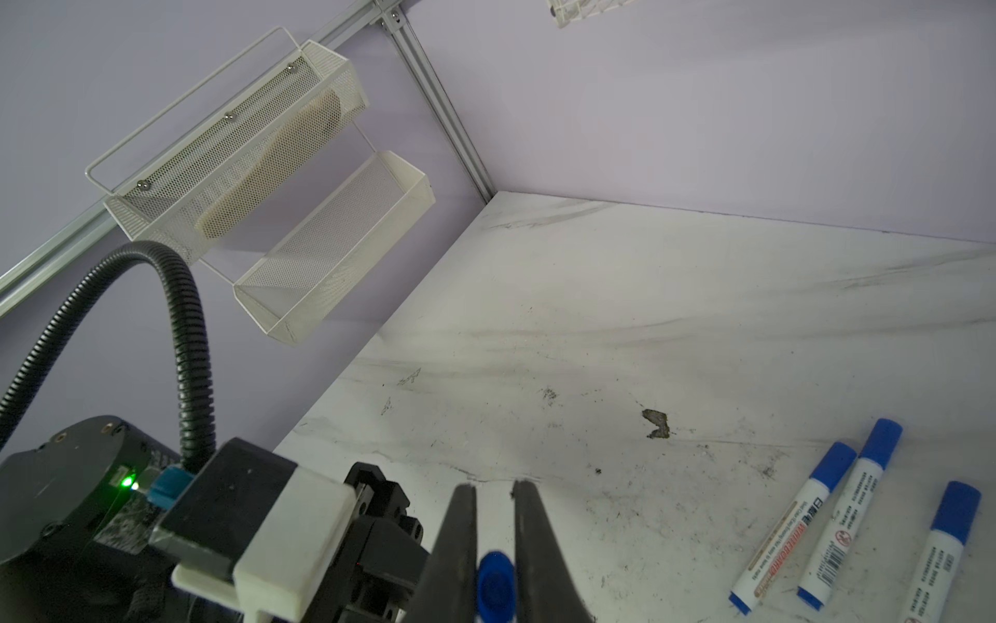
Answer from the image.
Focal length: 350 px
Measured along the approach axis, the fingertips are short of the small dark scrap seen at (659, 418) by 19.8 cm.
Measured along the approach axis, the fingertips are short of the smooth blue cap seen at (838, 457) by 11.9 cm.
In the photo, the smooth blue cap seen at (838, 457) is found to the right of the gripper.
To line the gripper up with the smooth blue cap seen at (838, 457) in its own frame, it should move 26.1 cm to the right and 12.7 cm down.
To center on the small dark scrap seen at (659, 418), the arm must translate right.
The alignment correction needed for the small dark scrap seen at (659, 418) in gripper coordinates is 16.9 cm to the right and 16.6 cm down.
